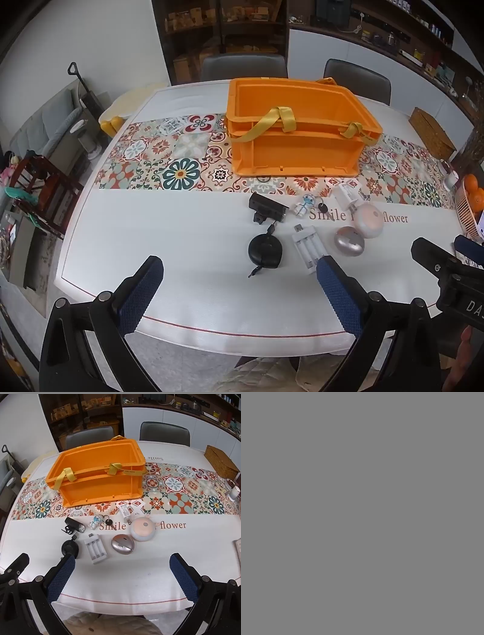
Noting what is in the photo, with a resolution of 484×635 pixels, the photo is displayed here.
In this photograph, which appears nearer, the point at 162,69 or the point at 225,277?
the point at 225,277

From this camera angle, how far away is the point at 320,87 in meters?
0.351

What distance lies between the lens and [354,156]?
12.78 inches

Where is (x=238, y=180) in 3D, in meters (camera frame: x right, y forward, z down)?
(-0.003, 0.385, -0.051)

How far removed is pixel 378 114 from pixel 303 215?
25.05 inches

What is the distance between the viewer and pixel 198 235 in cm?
32.7

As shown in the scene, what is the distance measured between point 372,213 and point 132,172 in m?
0.560

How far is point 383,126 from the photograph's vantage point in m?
0.497

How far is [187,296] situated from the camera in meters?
0.271

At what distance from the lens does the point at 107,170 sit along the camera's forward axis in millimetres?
434

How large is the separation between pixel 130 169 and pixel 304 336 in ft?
1.751

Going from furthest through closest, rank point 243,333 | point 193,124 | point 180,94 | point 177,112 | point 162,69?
point 162,69 > point 180,94 > point 177,112 > point 193,124 > point 243,333

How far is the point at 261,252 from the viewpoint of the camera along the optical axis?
28.2 cm

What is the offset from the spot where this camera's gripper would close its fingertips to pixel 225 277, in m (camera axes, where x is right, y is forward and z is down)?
(-0.023, 0.157, 0.083)

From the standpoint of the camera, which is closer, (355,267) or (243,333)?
(243,333)

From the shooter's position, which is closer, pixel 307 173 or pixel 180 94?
pixel 307 173

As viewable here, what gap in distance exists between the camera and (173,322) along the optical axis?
0.247 meters

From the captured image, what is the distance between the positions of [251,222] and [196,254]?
0.114 metres

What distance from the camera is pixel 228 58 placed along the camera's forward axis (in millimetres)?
615

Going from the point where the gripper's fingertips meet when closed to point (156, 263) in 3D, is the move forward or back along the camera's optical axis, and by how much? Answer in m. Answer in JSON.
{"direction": "back", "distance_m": 0.032}

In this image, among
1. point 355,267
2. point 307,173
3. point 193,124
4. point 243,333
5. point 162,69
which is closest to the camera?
point 243,333

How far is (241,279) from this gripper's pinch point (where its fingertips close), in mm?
176

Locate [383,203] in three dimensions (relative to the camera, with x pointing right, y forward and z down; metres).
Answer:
(0.334, 0.337, -0.003)

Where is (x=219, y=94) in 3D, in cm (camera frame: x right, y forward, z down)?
(-7.7, 59.9, -41.1)

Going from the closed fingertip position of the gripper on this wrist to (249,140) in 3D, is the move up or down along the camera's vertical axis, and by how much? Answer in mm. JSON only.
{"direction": "up", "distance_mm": 142}

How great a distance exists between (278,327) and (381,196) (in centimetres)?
36.5

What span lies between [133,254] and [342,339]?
0.411 m
